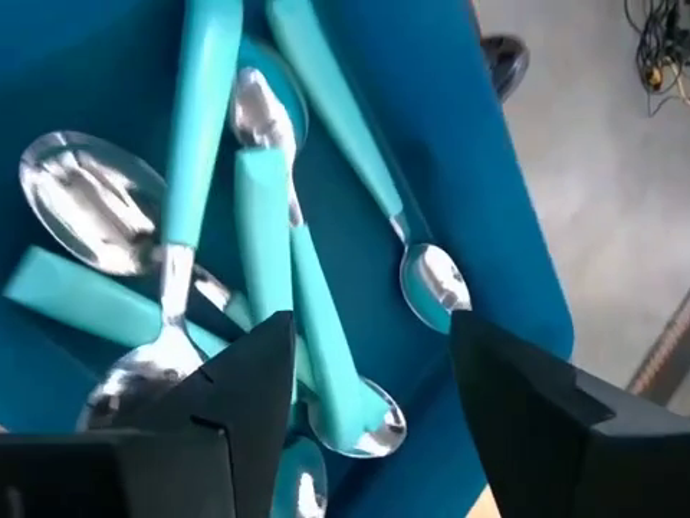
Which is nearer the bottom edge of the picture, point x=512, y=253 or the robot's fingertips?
The robot's fingertips are closer to the bottom edge than point x=512, y=253.
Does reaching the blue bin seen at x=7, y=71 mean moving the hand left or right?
Going by the photo, left.
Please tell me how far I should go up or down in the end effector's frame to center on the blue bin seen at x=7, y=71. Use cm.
The up/down offset of the blue bin seen at x=7, y=71 from the tool axis, in the gripper's own frame, is 5.9 cm up.
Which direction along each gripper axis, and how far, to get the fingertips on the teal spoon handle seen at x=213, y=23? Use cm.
It's 5.4 cm to the left, 7.4 cm up and 8.1 cm forward in the gripper's frame.
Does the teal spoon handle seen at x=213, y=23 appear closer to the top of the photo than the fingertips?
Yes.
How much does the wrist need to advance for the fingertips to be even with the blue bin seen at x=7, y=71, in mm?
59 mm.
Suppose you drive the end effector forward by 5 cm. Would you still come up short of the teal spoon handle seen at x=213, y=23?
yes
